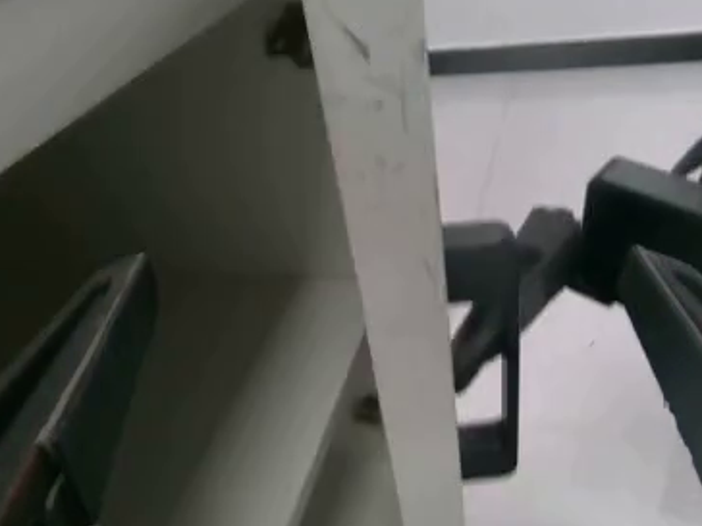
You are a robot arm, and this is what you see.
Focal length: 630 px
Compute the depth of the spot at pixel (87, 357) in camera coordinates. I need it in cm. Just the number. Answer: 9.4
What's the distance to the spot at pixel (681, 316) from the camera position? I need it in cm. Just the number. Answer: 10.5
Report the depth value at the spot at pixel (523, 276). I need it in cm. Just the number. Answer: 18.3
Tell me how far it is between the spot at pixel (20, 476) and the spot at pixel (523, 276). I need it in cm. Just the number. Answer: 14.3
